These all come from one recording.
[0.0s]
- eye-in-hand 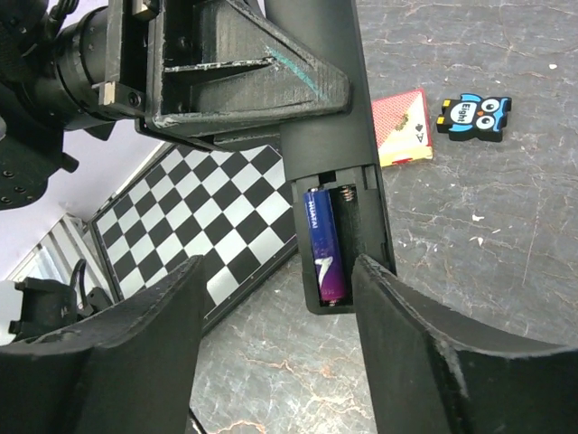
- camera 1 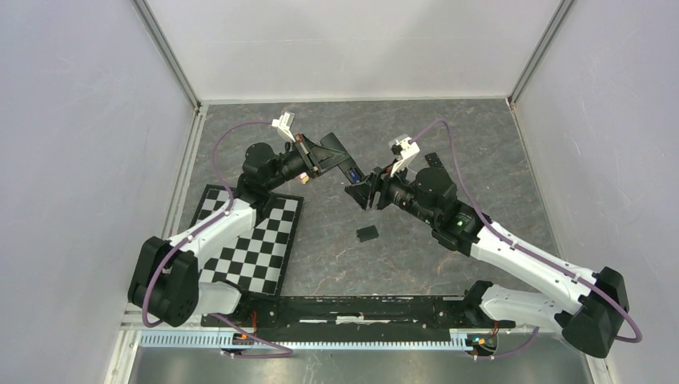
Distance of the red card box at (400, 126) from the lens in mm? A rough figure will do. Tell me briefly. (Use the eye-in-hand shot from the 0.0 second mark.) I'd say 458mm.
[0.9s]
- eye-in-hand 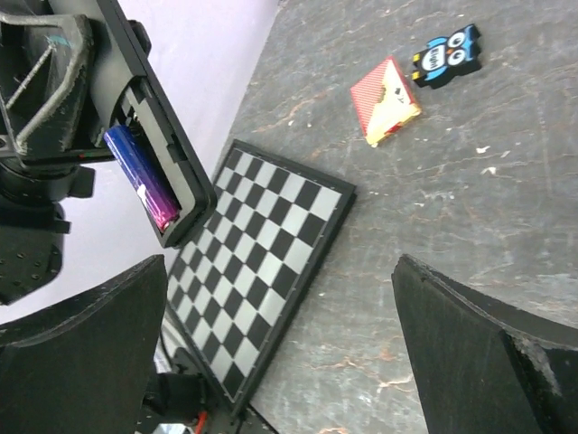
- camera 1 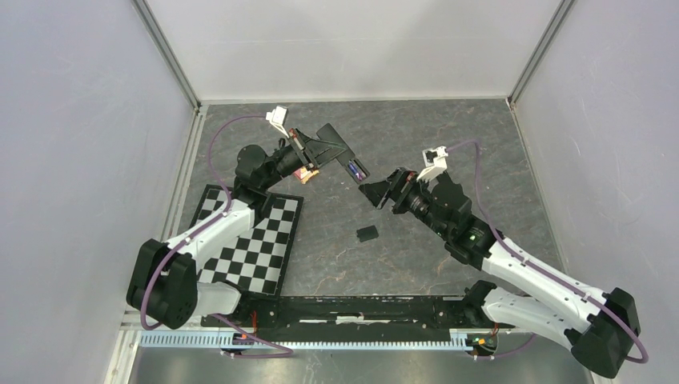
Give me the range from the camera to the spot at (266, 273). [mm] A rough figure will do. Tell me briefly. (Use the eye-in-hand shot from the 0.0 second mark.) 445mm, roughly.
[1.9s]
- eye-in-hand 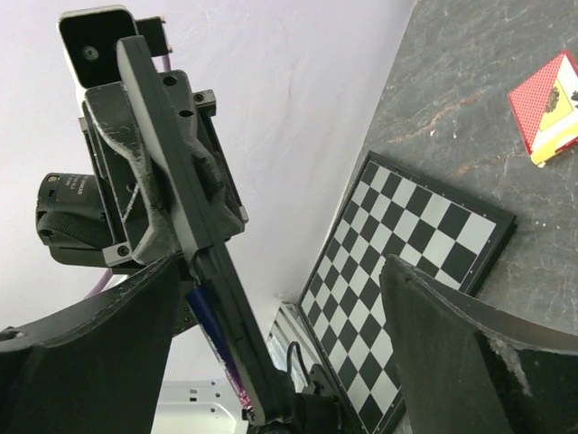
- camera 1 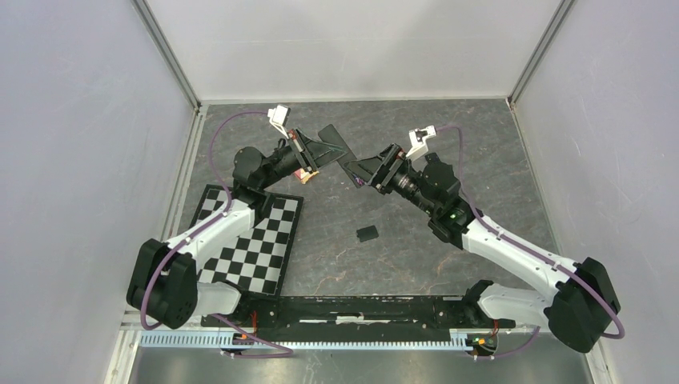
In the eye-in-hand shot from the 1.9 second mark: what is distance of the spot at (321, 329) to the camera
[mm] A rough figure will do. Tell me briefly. Somewhere near 619mm.
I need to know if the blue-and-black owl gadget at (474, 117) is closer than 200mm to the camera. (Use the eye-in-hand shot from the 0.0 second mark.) no
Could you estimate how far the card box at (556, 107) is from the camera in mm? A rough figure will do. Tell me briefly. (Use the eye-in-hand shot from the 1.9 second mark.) 367mm or so.
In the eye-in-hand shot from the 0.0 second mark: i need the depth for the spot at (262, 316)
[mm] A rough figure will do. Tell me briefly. It's roughly 443mm from the lens.
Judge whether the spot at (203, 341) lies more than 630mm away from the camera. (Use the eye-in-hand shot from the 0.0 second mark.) no
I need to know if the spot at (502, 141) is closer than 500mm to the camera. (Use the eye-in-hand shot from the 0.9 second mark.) yes
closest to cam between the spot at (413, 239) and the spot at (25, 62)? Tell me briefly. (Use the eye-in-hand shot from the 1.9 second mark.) The spot at (413, 239), it seems.
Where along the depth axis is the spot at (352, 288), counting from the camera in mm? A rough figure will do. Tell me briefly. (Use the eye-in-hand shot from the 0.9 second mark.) Looks like 425mm.
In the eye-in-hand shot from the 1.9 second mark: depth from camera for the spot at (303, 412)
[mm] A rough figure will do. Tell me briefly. Maybe 507mm.
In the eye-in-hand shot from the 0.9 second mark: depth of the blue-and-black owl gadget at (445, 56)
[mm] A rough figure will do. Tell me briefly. Roughly 414mm.
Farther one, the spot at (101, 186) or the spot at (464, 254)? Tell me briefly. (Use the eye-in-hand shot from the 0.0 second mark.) The spot at (101, 186) is the more distant one.
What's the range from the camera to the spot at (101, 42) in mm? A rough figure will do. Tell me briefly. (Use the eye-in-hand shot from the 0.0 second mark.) Somewhere near 187mm.
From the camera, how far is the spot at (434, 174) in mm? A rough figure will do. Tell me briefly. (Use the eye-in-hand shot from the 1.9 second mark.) About 522mm from the camera.
